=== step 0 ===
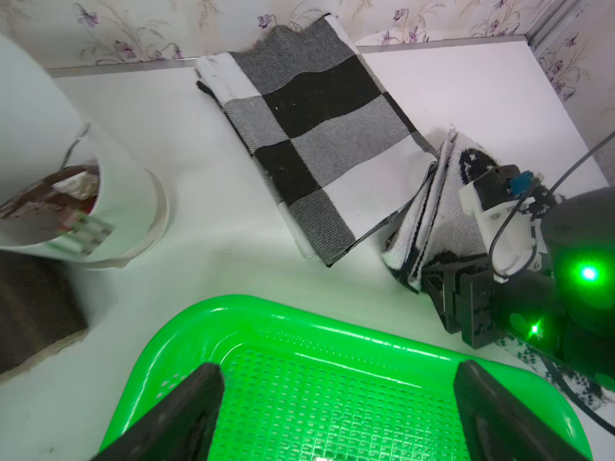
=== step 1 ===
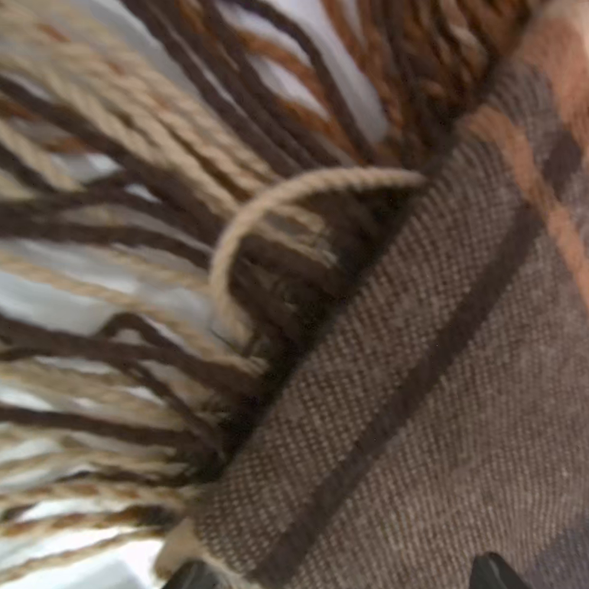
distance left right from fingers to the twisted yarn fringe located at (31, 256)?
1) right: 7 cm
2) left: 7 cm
2) left: 7 cm
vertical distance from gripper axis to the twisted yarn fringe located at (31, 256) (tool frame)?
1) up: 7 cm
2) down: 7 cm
1) up: 7 cm
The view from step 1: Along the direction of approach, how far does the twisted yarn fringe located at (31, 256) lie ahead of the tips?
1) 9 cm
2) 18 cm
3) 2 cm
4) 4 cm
3) 2 cm
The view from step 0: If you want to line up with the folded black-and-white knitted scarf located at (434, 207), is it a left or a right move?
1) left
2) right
2) right
